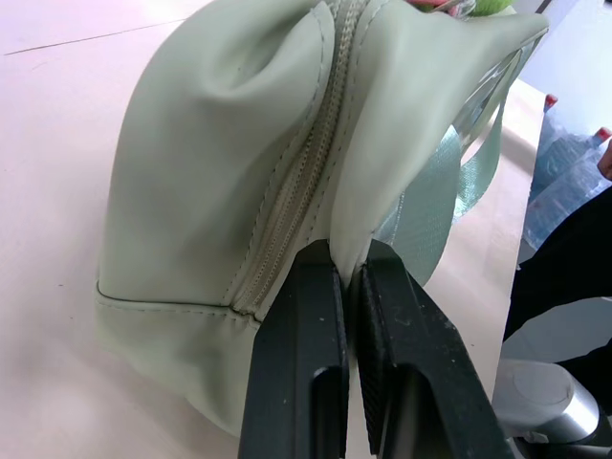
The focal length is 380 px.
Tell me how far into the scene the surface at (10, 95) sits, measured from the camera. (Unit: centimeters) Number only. 23.0
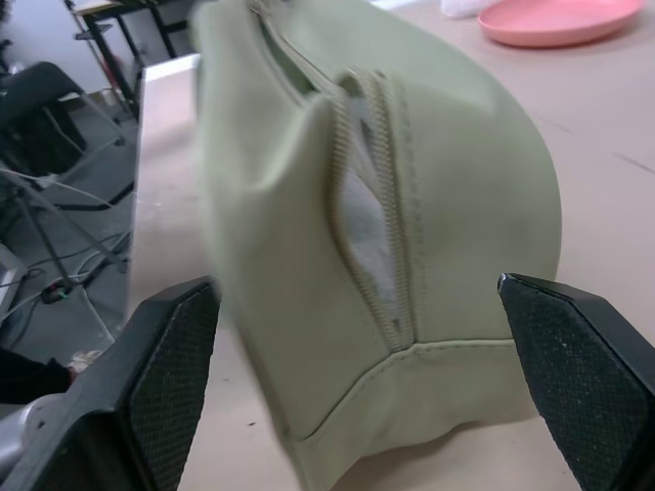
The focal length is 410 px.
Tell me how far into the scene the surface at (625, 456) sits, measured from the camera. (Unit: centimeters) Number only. 6.0
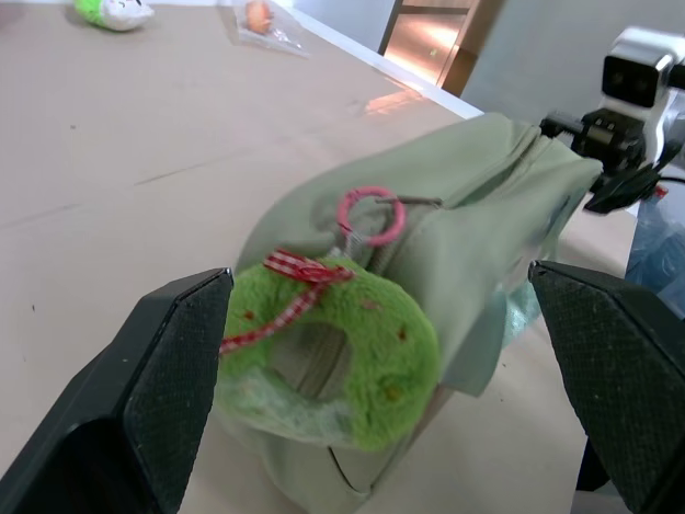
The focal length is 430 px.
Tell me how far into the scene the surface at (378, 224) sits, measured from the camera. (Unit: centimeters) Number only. 16.6
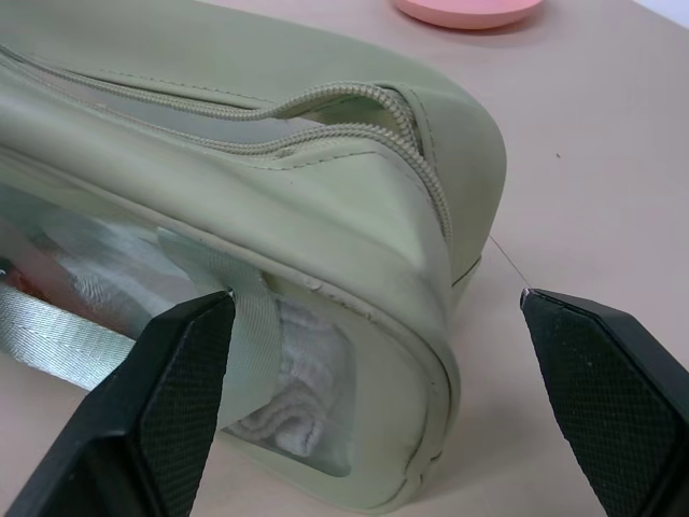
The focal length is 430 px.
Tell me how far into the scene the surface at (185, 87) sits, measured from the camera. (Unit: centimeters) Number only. 12.7
